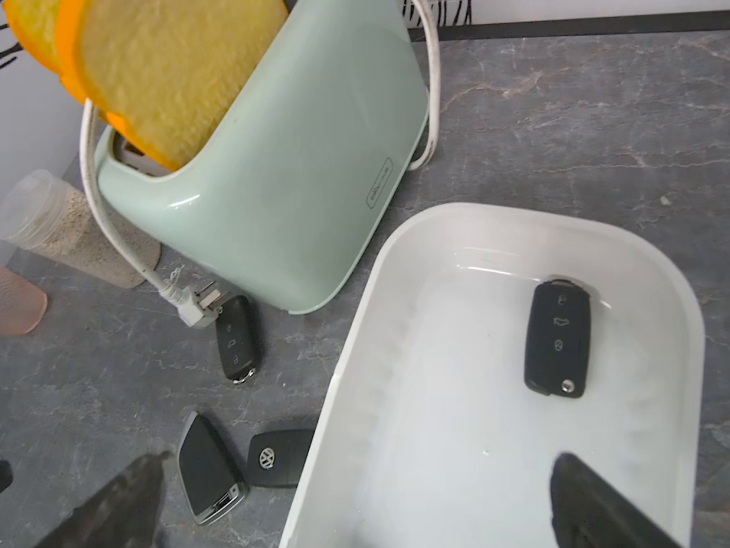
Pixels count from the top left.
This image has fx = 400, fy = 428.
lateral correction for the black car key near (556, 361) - right
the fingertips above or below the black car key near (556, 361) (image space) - below
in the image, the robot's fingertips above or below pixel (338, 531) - above
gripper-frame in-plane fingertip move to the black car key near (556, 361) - 4.5 inches to the right and 3.0 inches down
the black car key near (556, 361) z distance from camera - 9.2 inches
